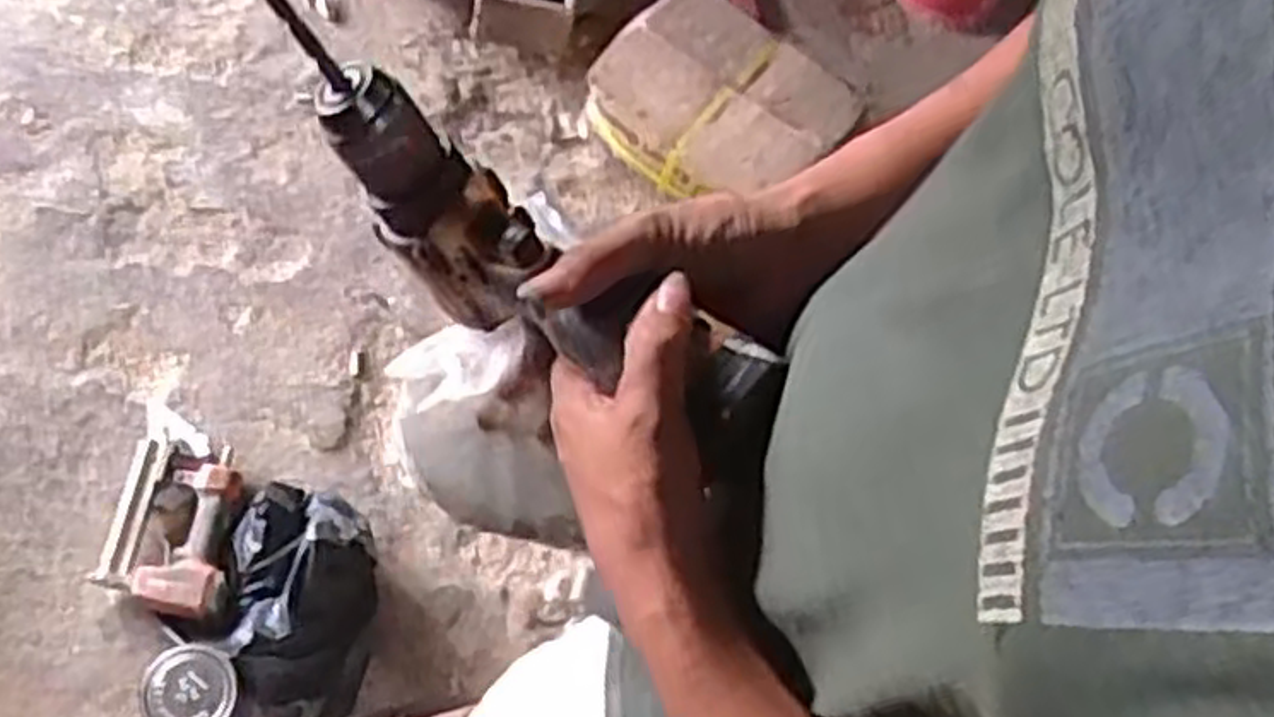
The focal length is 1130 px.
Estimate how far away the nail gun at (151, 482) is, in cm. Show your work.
Edge pixels: (165, 400), (100, 586)
True size ≈ 25.6 cm
Size in the image = sqrt((165 - 100)^2 + (586 - 400)^2) = 197 px
Distance = focal length * true size / size in the image = 1130 * 25.6 / 197 = 146.8 cm
